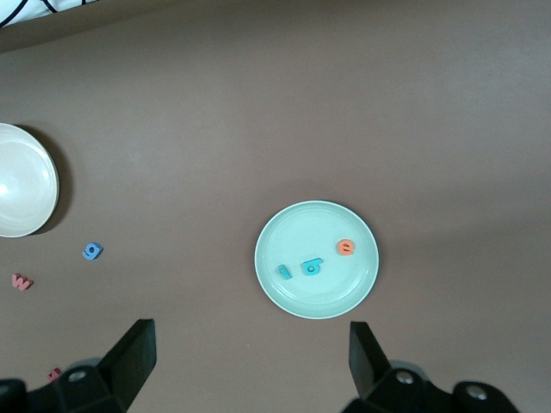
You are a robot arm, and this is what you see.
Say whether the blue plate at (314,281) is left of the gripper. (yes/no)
No
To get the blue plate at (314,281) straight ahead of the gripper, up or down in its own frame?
down
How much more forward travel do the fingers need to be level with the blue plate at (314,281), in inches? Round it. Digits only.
15
